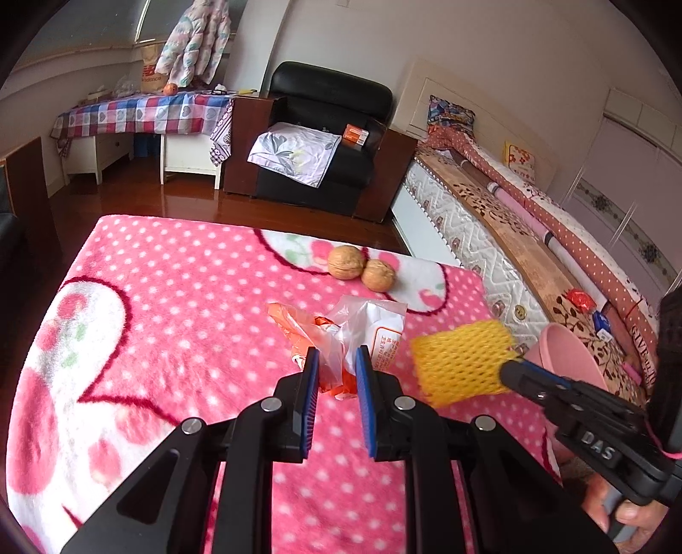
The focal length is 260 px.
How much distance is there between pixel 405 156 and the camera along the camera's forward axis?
1.167 metres

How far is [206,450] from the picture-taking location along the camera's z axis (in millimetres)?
61

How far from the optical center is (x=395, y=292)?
28.8cm

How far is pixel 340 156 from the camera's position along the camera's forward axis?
1.155 metres

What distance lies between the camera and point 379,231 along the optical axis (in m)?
1.405

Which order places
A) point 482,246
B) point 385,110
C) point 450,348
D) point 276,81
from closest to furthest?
point 450,348 → point 482,246 → point 276,81 → point 385,110

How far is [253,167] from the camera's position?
3.770ft

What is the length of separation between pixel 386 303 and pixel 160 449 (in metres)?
0.131

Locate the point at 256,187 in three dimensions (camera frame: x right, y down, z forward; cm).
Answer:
(-42.1, -51.9, 122.8)

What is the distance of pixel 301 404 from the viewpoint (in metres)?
0.080

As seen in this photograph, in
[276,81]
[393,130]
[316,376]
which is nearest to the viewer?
[316,376]

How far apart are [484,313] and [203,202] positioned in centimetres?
131.4

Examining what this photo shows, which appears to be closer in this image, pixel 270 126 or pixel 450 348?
pixel 450 348

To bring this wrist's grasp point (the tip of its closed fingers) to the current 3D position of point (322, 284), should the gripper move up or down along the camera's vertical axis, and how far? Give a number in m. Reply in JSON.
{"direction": "up", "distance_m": 0.040}

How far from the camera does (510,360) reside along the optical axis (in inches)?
5.84

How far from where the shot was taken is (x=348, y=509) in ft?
0.407

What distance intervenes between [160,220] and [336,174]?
42.66 inches

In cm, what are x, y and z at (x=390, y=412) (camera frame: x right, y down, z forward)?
(1.6, 3.9, 7.6)

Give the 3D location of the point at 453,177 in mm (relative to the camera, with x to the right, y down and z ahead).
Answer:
(476, -467, 954)

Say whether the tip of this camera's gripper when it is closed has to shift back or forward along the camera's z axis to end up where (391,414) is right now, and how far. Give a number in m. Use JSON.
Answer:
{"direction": "back", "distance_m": 0.055}

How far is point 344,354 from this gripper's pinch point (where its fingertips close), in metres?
0.003

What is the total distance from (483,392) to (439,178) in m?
1.044

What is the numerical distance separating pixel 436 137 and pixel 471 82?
0.664 metres

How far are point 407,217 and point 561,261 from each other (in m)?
0.773

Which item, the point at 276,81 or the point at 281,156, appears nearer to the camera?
the point at 281,156

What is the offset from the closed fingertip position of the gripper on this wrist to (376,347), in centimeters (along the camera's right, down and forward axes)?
(2.0, -0.3, 0.9)

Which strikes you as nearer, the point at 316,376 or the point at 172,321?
the point at 316,376
